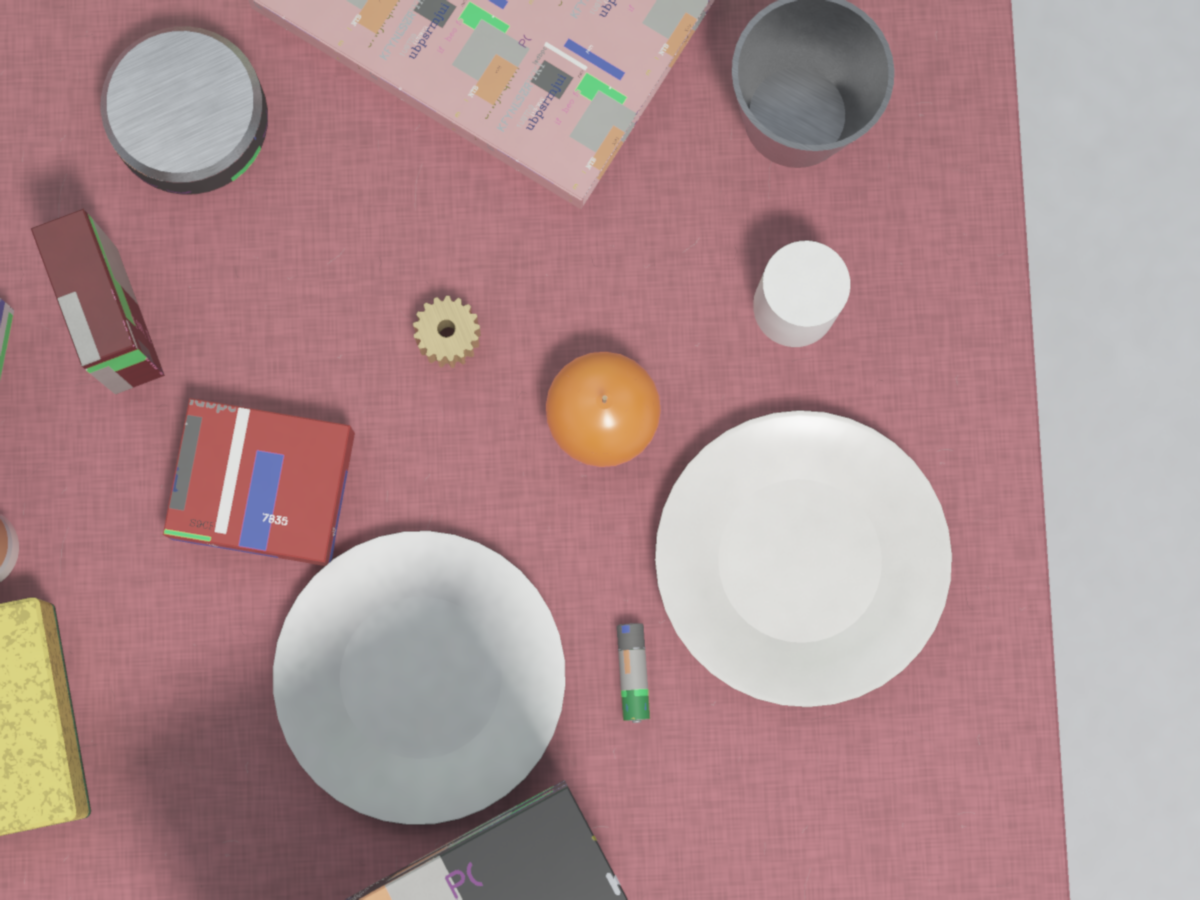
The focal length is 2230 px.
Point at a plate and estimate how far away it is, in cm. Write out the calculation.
Location: (419, 677)
Edges: (273, 678), (564, 678)
Apparent size = 564 - 273 = 291 px
True size: about 15.0 cm
Distance = focal length * true size / apparent size = 2230 * 15.0 / 291 = 114.9 cm
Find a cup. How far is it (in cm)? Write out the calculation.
Location: (810, 79)
Edges: (733, 84), (893, 84)
Apparent size = 893 - 733 = 160 px
True size: about 8.2 cm
Distance = focal length * true size / apparent size = 2230 * 8.2 / 160 = 114.3 cm
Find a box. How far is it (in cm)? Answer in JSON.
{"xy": [97, 302], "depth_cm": 110.6}
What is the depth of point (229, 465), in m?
1.155
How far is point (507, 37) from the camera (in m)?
1.199
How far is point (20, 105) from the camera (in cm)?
120.9
